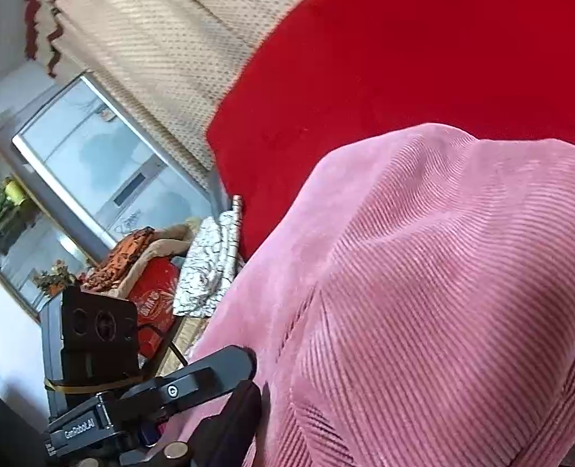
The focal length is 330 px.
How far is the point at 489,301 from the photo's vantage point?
5.9cm

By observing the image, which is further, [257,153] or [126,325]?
[257,153]

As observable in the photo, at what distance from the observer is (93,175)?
1275 millimetres

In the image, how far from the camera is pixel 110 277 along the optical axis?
878 millimetres

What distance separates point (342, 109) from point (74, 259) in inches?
61.81

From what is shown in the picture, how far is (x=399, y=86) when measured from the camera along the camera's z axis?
0.434 m

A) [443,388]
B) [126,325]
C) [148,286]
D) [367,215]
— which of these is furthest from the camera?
[148,286]

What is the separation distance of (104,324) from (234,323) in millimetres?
114

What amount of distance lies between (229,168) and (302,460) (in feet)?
3.128

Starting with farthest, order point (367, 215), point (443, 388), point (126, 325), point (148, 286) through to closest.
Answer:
point (148, 286), point (126, 325), point (367, 215), point (443, 388)

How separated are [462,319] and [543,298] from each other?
0.019 m

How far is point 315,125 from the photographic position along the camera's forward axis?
608 millimetres

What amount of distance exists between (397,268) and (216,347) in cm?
11.2

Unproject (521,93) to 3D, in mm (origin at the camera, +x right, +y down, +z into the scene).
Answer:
(255, -181, 280)

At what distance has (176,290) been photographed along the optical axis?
3.099 feet

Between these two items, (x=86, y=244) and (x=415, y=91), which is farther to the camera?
(x=86, y=244)

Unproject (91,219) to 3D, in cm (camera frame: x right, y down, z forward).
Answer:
(-86.7, -10.4, 124.6)

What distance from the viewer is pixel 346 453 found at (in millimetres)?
62

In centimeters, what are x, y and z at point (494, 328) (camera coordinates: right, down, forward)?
(4.3, 1.8, 5.5)

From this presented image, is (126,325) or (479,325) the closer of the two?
(479,325)

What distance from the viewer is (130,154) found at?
1.364 m

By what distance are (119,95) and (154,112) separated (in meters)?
0.251

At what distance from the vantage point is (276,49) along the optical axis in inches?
26.43
